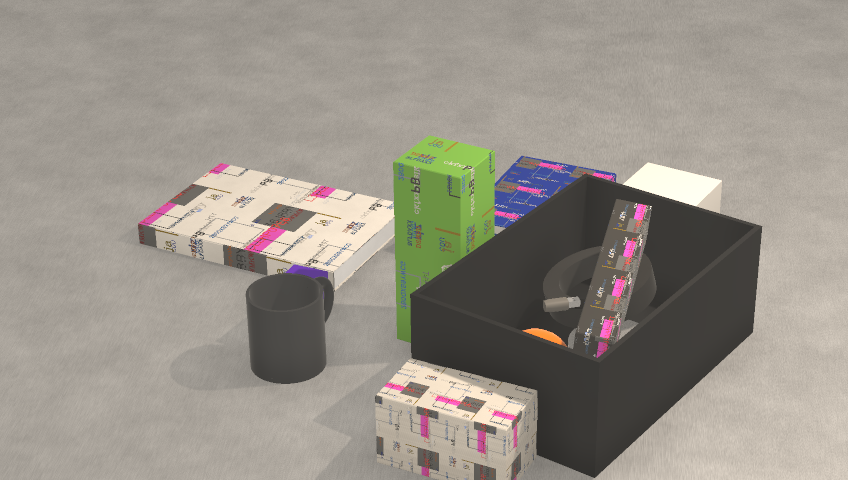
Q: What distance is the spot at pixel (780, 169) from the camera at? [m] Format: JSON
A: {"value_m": 2.11}
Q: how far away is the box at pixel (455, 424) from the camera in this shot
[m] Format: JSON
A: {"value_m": 1.54}
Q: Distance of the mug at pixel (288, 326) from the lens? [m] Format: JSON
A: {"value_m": 1.69}
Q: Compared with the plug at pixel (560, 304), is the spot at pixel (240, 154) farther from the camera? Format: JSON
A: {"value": true}
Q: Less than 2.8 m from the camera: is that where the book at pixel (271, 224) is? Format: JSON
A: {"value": true}
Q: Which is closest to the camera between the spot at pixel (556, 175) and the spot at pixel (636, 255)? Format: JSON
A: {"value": "spot at pixel (636, 255)"}
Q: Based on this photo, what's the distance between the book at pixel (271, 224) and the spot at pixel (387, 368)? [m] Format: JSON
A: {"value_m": 0.29}
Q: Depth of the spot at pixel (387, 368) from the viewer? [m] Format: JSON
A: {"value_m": 1.74}
